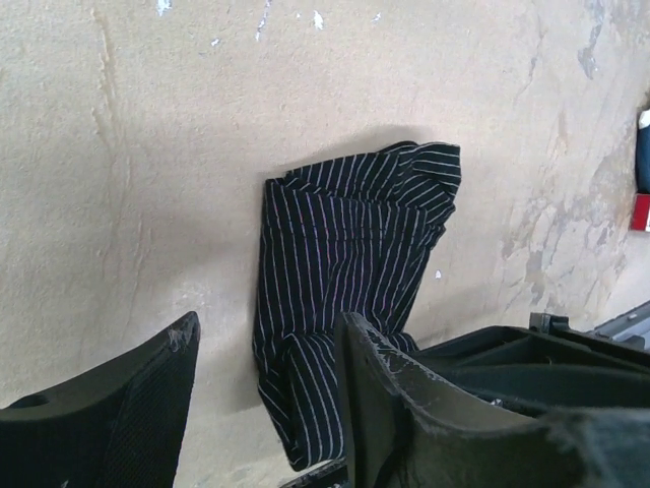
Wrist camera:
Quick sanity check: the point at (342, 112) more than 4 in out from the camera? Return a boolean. True
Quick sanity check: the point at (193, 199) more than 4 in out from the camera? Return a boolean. True
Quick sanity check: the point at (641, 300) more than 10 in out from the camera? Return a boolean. True
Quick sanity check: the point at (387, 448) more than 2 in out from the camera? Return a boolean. True
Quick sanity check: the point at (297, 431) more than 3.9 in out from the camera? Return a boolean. True
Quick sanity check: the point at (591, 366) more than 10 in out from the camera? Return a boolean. False
